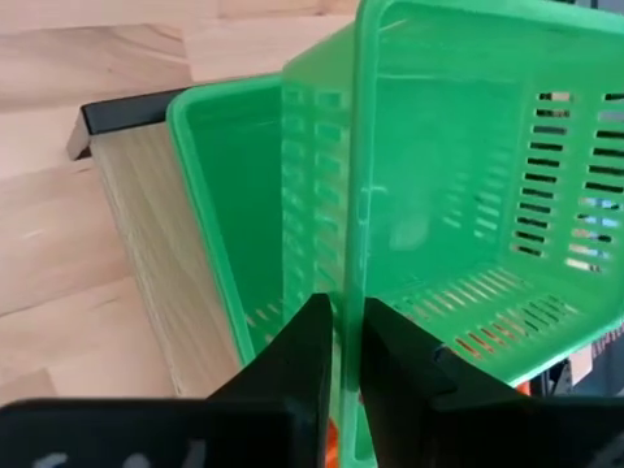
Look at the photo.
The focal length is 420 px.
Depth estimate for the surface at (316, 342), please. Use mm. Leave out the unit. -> 76
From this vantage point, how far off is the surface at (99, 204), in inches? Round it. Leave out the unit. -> 12
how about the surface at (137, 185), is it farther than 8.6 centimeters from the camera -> Yes.
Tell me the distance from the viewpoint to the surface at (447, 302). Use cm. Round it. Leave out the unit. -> 21
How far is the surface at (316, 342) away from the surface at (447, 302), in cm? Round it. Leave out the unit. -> 15
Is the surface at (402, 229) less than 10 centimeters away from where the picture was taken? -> No.
